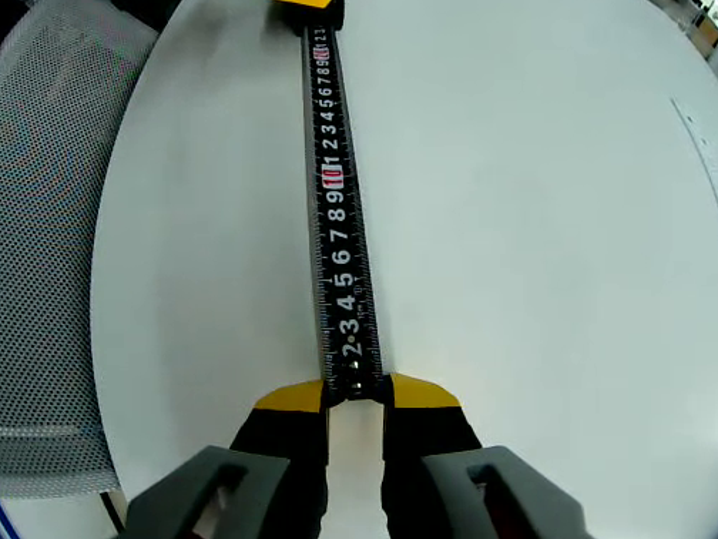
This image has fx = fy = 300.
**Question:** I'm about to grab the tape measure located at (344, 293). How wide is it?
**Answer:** 2.2 cm

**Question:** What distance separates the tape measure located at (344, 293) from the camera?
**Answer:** 11.8 cm

